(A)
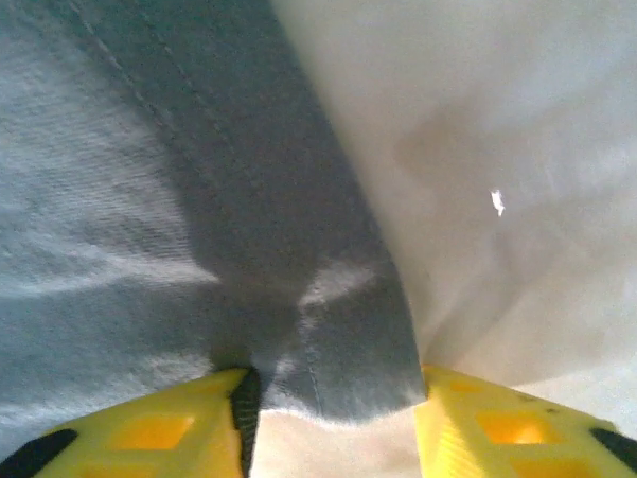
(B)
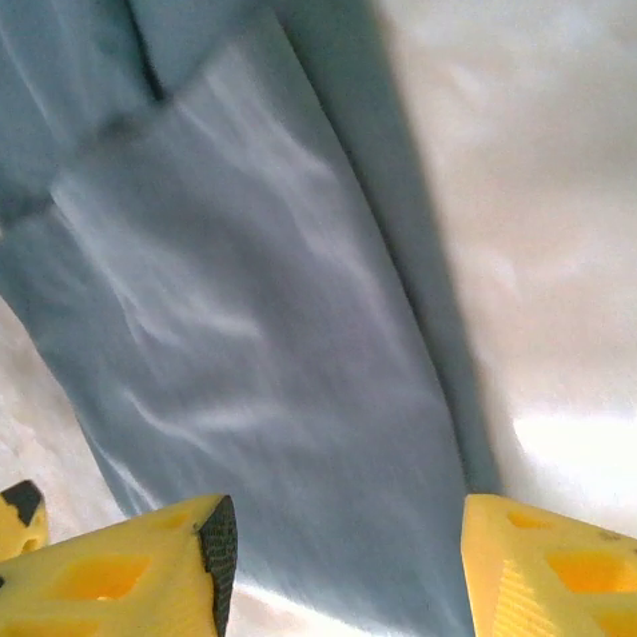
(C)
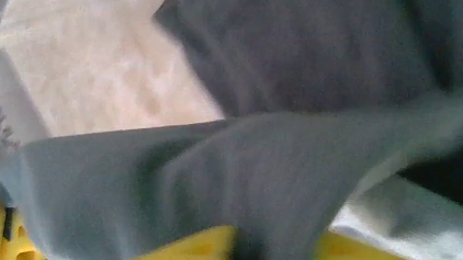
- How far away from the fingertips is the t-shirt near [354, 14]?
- 6 inches
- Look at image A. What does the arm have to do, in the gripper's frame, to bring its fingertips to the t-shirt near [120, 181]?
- 1 inch to the left, 2 inches up and 0 inches back
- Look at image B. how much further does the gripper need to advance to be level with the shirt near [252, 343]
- 4 inches
